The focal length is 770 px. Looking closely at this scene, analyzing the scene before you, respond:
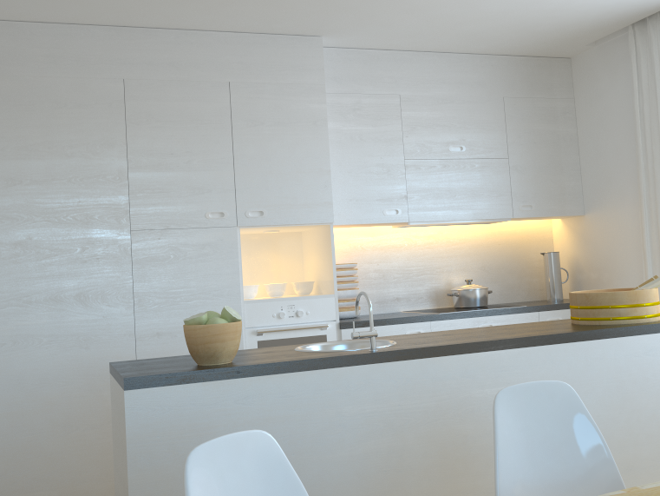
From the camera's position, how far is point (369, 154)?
4968 millimetres

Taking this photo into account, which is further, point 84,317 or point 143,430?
point 84,317

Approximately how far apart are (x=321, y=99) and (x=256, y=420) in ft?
8.40

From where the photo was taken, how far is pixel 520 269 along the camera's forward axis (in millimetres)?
5768

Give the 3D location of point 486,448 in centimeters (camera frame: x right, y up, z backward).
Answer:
(58, -74, -287)

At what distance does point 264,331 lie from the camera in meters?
4.44

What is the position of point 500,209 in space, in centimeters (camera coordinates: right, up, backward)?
(118, 26, -529)

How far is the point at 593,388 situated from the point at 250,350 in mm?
1371

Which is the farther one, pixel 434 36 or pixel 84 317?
pixel 434 36

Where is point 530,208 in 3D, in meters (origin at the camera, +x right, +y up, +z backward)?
(1.41, 0.27, -5.39)

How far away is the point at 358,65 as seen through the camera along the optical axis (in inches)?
196

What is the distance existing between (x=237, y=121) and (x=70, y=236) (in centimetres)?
114

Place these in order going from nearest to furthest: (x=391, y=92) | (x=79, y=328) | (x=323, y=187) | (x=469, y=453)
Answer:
(x=469, y=453)
(x=79, y=328)
(x=323, y=187)
(x=391, y=92)

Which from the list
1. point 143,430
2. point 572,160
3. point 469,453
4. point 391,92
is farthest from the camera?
point 572,160

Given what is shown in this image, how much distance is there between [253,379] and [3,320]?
2003 mm

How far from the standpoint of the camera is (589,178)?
5.45 metres

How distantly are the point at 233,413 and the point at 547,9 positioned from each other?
3.16 meters

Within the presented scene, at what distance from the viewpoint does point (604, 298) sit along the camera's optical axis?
3286 millimetres

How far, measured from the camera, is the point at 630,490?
1683 mm

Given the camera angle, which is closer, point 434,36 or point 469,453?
point 469,453

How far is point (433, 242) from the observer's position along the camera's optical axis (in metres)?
5.53

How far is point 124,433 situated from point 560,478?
1.34 meters

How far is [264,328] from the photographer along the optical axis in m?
4.48
